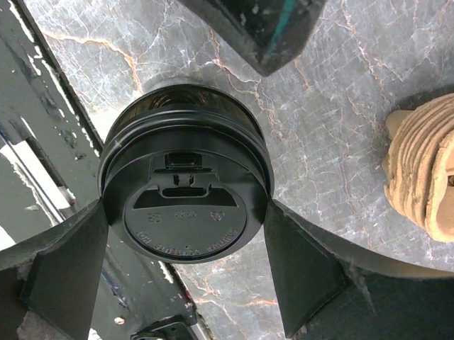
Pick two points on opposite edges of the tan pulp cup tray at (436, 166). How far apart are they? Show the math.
Actual span ≈ 10.5 cm
Edge pixels: (437, 98), (437, 240)
Span in pixels = 240 - 98 = 142 px
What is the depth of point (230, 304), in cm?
36.5
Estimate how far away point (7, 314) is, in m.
0.065
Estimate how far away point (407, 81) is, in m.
0.257
